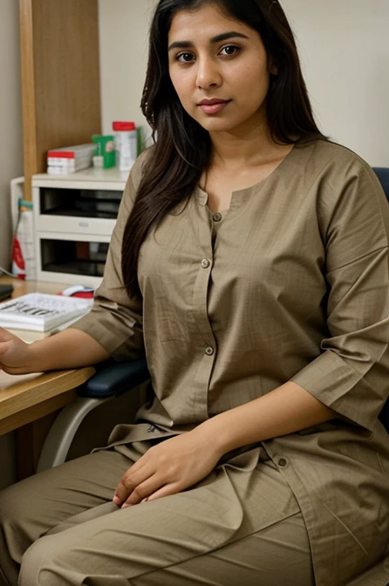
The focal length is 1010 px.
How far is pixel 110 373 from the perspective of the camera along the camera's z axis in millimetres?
1881

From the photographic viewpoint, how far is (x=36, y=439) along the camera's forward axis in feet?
7.99

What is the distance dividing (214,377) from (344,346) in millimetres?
230

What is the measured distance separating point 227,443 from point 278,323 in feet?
0.71

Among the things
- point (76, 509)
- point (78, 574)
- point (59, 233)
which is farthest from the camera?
point (59, 233)

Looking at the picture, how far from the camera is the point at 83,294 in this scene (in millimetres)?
2240

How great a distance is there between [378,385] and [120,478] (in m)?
0.48

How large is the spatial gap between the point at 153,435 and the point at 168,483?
21 cm

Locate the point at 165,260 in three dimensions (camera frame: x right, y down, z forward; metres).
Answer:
(-0.05, -0.06, 1.78)

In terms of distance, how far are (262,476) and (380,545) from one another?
0.74 ft

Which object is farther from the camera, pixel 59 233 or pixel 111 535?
pixel 59 233

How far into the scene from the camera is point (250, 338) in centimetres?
168

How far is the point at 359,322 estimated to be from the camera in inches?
64.6

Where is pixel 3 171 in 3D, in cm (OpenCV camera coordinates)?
(-47, -30, 249)

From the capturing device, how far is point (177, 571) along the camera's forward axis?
4.86 feet

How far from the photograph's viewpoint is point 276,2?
1.74 metres

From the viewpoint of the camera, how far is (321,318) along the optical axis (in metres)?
1.71

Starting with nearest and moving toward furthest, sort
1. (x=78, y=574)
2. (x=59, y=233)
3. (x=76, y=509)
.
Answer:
1. (x=78, y=574)
2. (x=76, y=509)
3. (x=59, y=233)

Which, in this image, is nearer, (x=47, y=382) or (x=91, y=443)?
(x=47, y=382)

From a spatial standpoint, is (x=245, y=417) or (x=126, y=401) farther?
(x=126, y=401)

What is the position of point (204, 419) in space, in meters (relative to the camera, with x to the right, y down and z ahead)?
(0.02, 0.22, 1.74)

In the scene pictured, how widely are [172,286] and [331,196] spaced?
1.05ft

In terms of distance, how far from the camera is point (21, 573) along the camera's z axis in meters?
1.55
